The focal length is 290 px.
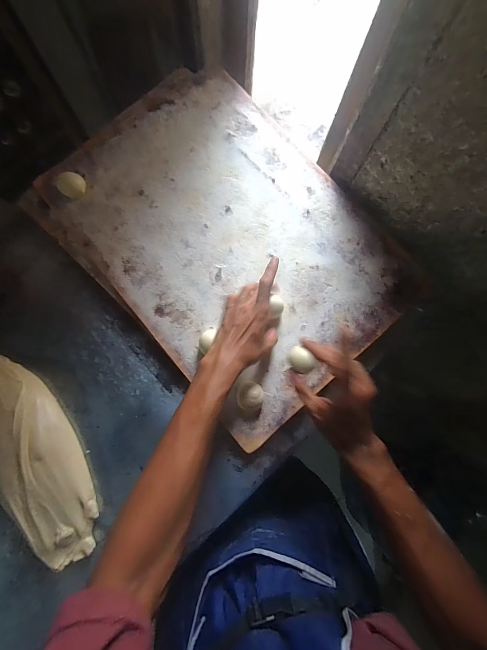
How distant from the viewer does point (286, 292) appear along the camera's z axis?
0.485 m

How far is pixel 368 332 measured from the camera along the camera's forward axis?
1.568ft

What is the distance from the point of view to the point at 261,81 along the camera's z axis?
2.078ft

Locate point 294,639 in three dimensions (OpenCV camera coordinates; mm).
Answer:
(51, 316, 292)

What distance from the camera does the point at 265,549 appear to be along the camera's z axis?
393 mm

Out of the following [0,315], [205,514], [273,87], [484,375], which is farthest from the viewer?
[484,375]

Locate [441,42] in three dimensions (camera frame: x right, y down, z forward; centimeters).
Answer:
(21.4, -30.4, 30.5)

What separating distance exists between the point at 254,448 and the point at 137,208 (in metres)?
0.455

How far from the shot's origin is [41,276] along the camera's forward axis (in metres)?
0.497

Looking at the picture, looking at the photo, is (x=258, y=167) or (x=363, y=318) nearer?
(x=363, y=318)

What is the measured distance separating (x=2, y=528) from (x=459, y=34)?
850 mm

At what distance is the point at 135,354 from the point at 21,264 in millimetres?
260

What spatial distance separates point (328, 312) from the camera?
1.585ft

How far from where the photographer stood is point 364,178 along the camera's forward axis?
497 millimetres

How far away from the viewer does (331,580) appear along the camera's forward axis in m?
0.378

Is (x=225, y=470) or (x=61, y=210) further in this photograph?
(x=61, y=210)

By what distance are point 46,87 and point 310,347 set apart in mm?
1634

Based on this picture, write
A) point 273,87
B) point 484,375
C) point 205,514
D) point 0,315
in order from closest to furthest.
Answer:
1. point 205,514
2. point 0,315
3. point 273,87
4. point 484,375

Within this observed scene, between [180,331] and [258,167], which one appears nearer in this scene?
[180,331]

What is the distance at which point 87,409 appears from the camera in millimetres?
465

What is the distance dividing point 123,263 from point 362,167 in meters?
0.439

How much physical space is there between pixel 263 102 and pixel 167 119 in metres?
0.254

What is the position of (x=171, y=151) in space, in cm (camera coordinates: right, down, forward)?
(-13.6, -32.5, 53.0)
